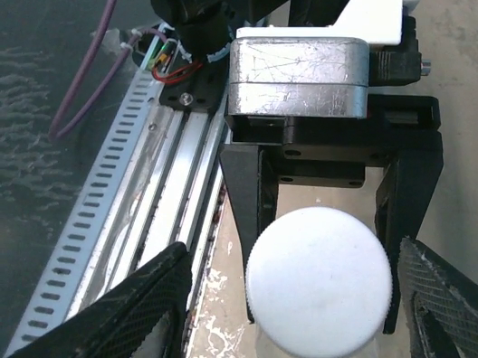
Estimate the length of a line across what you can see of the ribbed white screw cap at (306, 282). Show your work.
Physical size ≈ 3.8 cm
Endpoints: (245, 282), (391, 282)
Apparent size = 391 - 245 = 146 px
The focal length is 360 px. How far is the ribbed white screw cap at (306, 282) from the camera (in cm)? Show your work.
Distance = focal length * physical size / apparent size = 360 * 3.8 / 146 = 9.4 cm
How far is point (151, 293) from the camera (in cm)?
7.1
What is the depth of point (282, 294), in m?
0.091
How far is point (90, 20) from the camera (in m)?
0.502
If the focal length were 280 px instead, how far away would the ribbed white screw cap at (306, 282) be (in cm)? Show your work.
Distance = focal length * physical size / apparent size = 280 * 3.8 / 146 = 7.3 cm
